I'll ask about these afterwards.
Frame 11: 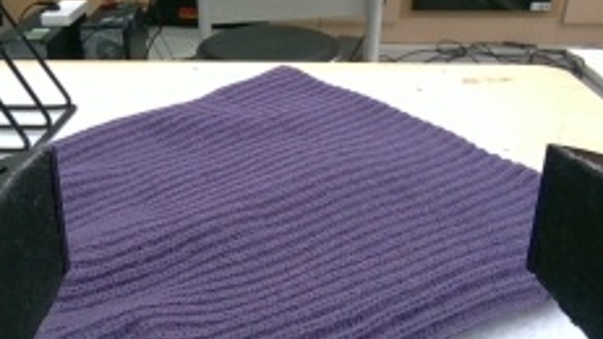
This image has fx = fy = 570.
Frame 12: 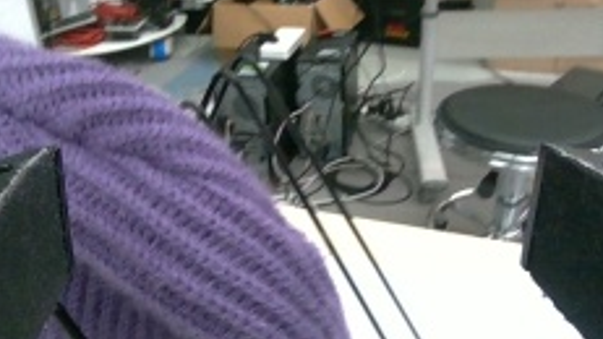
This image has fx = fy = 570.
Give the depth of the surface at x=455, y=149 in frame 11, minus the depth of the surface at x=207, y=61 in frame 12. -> -102.8 inches
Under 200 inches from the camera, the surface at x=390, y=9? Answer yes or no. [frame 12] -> yes
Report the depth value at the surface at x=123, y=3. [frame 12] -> around 117.0 inches
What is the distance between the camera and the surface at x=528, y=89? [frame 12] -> around 48.8 inches
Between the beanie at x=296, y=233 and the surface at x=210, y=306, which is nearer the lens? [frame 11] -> the surface at x=210, y=306
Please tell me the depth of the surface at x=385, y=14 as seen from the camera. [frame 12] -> around 110.2 inches
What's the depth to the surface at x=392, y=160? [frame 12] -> around 75.4 inches
